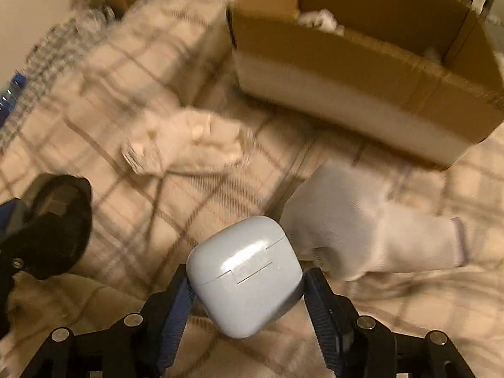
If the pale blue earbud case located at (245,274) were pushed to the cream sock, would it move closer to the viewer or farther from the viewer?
farther
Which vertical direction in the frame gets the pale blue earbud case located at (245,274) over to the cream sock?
up
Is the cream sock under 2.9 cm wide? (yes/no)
no
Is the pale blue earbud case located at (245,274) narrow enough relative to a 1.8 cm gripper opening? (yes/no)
no
